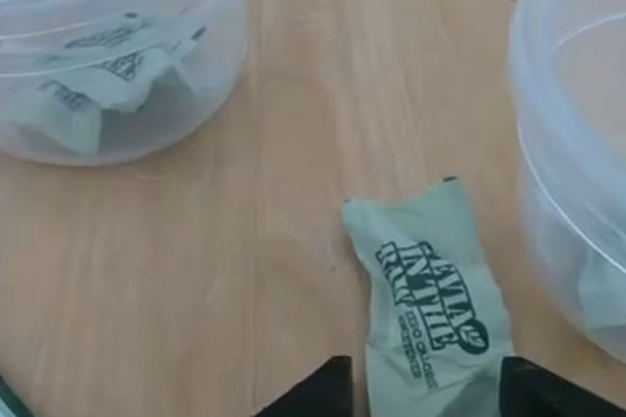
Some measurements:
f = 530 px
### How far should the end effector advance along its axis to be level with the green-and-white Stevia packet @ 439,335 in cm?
About 0.9 centimeters.

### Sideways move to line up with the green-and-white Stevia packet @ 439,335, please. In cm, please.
Roughly 0.4 centimeters right.

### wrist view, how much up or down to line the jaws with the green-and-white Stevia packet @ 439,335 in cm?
The green-and-white Stevia packet @ 439,335 is 0.5 centimeters up.

